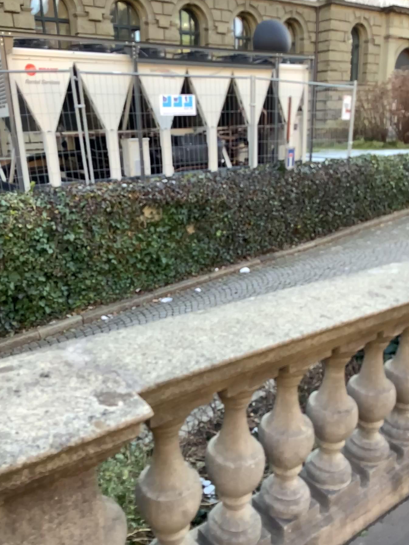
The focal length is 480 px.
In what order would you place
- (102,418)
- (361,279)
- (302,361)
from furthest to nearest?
(361,279) > (302,361) > (102,418)

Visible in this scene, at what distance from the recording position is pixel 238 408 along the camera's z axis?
1536mm

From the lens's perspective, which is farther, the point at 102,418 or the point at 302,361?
the point at 302,361

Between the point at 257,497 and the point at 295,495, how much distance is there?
0.56 ft

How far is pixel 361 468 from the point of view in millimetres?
2076

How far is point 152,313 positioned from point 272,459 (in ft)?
2.29

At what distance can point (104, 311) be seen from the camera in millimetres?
1535

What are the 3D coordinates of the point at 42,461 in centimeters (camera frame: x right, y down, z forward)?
(-30, 35, 90)

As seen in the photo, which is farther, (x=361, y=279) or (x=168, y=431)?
(x=361, y=279)

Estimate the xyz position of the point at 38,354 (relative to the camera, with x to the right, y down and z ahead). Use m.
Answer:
(-0.41, 0.20, 1.20)

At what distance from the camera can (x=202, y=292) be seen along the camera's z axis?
1734 mm

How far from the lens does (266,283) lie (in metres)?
1.83

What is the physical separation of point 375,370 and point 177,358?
1168 millimetres

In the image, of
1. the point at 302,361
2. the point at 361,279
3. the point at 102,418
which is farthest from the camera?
the point at 361,279

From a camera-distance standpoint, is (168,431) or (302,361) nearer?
(168,431)

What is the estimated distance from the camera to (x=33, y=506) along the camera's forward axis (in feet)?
3.31

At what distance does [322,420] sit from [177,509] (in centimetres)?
72

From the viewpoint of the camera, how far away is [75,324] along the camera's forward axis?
1.42 metres

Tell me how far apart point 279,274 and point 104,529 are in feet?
3.70

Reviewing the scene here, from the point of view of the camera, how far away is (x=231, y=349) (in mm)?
1269

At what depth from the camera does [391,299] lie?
65.6 inches

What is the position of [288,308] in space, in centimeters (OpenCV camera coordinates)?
(27, 12, 156)

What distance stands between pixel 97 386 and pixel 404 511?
1777 mm
